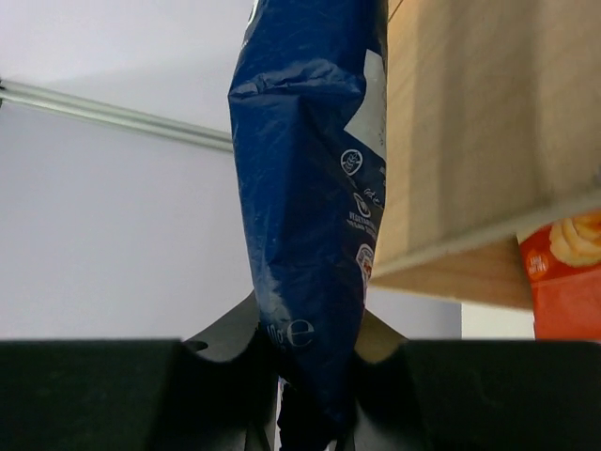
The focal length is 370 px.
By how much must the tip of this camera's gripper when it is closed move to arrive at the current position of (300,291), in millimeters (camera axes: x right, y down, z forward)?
(1, -6, -71)

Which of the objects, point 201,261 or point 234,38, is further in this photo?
point 201,261

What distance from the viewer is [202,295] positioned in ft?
2.22

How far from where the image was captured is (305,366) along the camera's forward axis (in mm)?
79

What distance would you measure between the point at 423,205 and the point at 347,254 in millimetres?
128

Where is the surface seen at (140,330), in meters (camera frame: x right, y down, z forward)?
(-0.285, 0.175, 0.635)

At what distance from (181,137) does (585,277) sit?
68.1cm

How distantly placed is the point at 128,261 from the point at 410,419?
0.70 metres

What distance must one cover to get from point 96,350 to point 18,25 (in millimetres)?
682

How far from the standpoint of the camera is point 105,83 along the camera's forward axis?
0.63 meters

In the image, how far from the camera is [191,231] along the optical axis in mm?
698

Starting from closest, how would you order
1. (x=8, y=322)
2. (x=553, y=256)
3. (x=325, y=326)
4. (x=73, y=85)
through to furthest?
(x=325, y=326)
(x=553, y=256)
(x=8, y=322)
(x=73, y=85)

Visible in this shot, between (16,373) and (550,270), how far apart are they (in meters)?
0.35

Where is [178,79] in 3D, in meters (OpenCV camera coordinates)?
(-0.210, -0.252, 0.613)

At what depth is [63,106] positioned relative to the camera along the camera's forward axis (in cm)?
67.1

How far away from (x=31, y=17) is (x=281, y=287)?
633 mm

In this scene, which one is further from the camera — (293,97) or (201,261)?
(201,261)

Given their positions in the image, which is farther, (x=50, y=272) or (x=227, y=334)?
(x=50, y=272)

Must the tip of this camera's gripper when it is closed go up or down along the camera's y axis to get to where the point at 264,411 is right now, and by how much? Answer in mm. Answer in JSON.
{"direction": "down", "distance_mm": 21}

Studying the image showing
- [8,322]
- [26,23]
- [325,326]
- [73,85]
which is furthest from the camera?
[73,85]

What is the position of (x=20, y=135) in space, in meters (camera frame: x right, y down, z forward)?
(-0.510, -0.168, 0.653)

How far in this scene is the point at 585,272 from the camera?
0.27 meters

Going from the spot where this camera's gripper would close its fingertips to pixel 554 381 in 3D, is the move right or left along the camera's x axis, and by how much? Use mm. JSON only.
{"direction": "right", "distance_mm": 24}

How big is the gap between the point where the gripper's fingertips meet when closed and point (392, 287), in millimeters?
169

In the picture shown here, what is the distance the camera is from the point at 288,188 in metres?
0.08

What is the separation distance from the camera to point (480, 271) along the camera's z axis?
0.33 meters

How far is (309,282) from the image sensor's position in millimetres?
79
